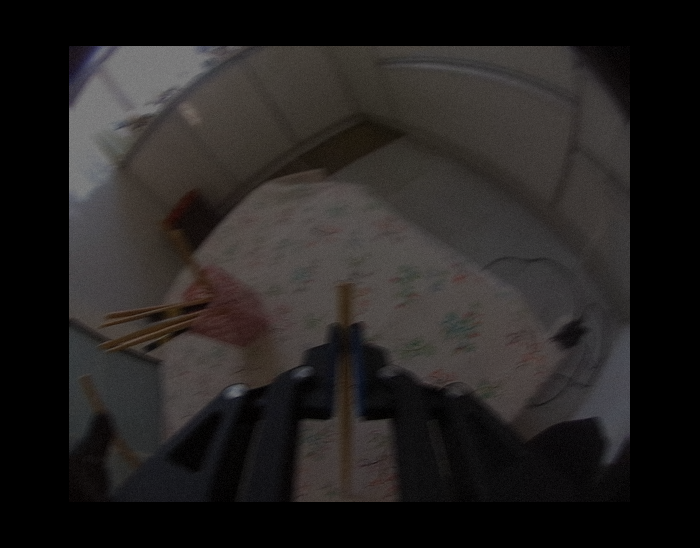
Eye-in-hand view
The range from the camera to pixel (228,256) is 41.4 cm.
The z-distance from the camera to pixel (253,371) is 26.7 cm.
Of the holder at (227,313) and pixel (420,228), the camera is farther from pixel (420,228).
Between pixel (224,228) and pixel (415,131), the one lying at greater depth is pixel (415,131).
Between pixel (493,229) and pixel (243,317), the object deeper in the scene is pixel (493,229).
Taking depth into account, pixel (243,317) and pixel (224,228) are 31.6 cm apart.
